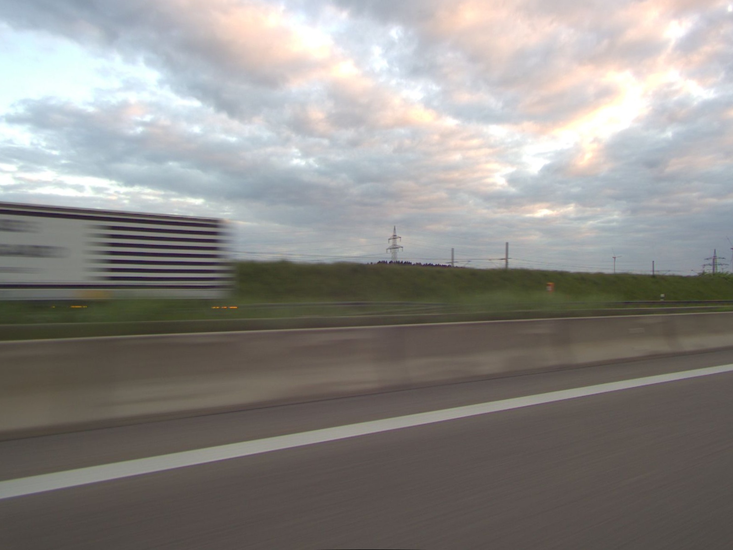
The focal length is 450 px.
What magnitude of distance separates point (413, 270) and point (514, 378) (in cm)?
2991

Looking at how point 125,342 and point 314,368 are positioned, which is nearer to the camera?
point 125,342

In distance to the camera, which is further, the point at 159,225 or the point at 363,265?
the point at 363,265

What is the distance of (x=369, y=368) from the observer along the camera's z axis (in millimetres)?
5927

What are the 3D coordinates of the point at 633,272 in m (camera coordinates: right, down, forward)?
(31.97, -0.24, 53.55)

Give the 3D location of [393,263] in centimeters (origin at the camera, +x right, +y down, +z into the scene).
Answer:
(219, -89, 3627)

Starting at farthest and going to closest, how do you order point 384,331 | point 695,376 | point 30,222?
point 30,222
point 695,376
point 384,331

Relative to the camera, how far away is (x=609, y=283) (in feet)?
153

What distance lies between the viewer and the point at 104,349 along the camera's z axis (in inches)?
178

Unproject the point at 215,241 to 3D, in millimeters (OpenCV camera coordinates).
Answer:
(-5561, -1167, 16688)

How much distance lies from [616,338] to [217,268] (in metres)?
13.2

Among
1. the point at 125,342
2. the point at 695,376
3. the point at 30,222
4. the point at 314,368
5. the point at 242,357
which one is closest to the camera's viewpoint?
the point at 125,342

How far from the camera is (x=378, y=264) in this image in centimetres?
3535

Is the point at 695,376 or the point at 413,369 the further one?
the point at 695,376

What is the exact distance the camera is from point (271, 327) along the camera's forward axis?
593 centimetres

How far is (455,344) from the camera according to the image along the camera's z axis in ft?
22.0

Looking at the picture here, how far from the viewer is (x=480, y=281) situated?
1501 inches

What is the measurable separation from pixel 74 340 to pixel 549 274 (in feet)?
146

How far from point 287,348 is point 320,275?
26408mm

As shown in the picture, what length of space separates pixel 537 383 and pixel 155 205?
45.6ft

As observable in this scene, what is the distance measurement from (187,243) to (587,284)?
134 ft

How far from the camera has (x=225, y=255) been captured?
16898mm

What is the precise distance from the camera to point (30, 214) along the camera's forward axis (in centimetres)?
1411
